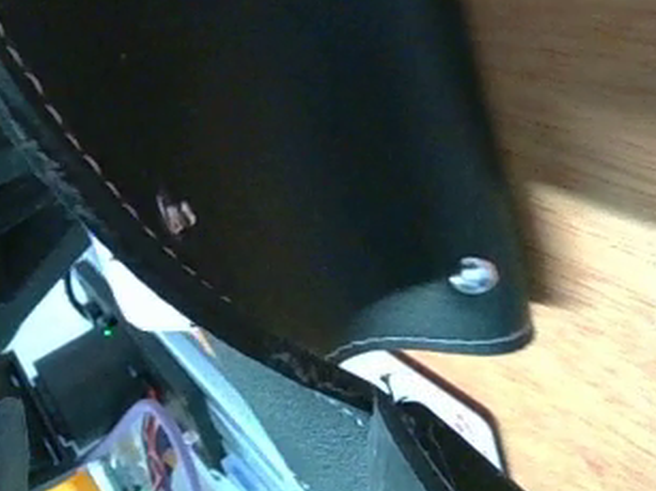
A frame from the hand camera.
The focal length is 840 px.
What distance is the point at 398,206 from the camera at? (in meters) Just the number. 0.131
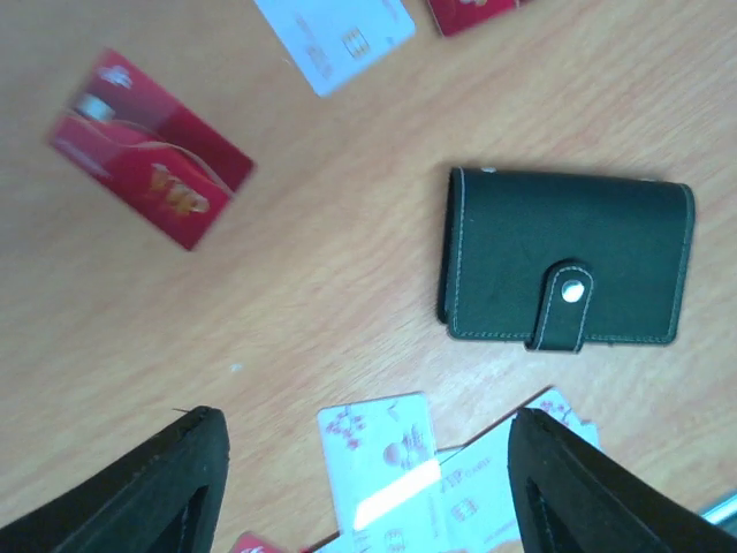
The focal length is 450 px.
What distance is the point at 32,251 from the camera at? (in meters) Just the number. 0.216
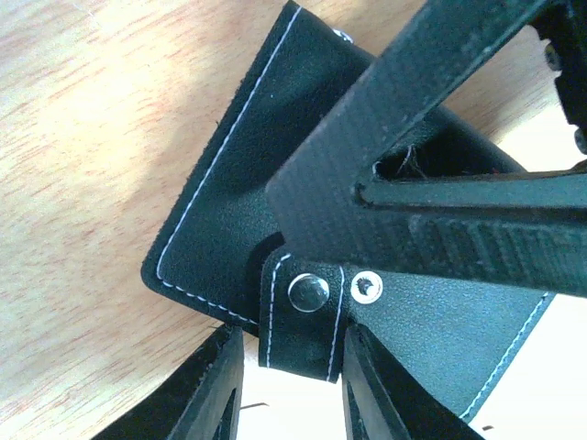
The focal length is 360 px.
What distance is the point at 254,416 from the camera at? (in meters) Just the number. 0.111
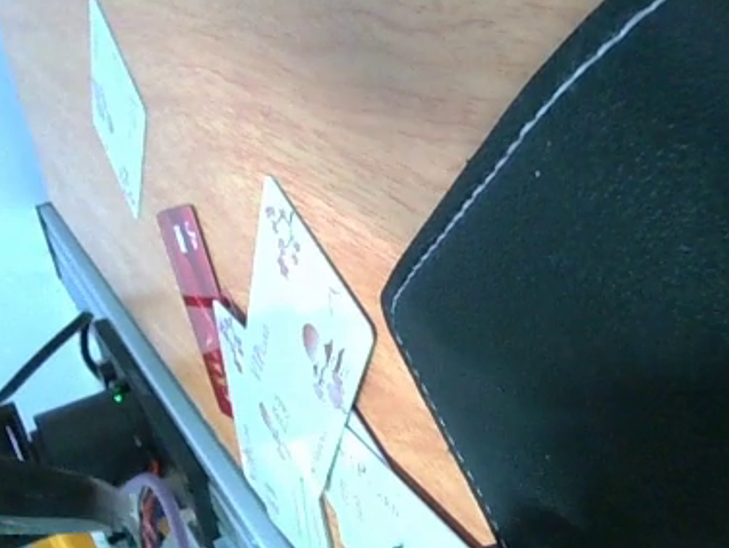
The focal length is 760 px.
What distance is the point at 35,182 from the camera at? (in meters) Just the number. 0.702
